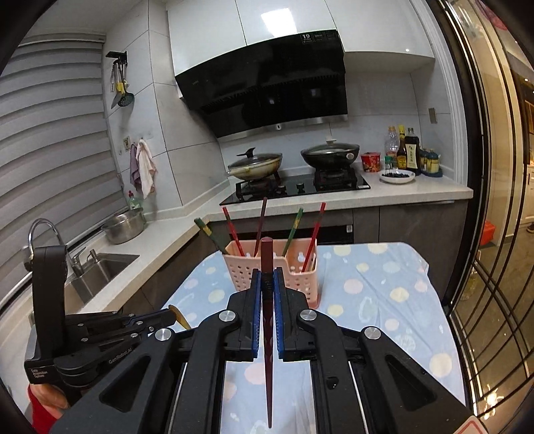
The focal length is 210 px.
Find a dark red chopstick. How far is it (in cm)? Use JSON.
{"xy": [321, 211], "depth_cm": 39.1}
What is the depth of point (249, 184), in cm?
120.5
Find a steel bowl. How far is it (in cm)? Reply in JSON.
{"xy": [125, 226], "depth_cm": 86.1}
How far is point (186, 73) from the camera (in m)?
0.85
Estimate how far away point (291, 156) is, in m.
1.35
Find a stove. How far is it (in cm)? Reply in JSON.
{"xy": [345, 180], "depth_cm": 99.7}
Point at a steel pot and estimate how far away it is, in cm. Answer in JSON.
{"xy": [258, 166], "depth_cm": 104.9}
